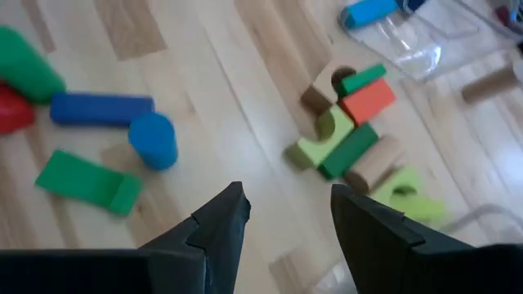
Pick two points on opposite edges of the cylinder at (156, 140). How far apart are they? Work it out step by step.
True size ≈ 2.8 cm
Endpoints: (137, 153), (173, 129)
Size in pixels = √((173 − 137)² + (153 − 129)²) = 43 px
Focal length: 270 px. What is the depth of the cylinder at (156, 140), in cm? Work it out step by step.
Depth = focal length × true size ÷ size in pixels = 270 × 2.8 ÷ 43 = 17.6 cm
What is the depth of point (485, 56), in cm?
38.3
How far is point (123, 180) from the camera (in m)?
0.20
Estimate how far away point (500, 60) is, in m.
0.39
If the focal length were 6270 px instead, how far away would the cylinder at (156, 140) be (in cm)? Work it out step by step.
Depth = focal length × true size ÷ size in pixels = 6270 × 2.8 ÷ 43 = 408.3 cm
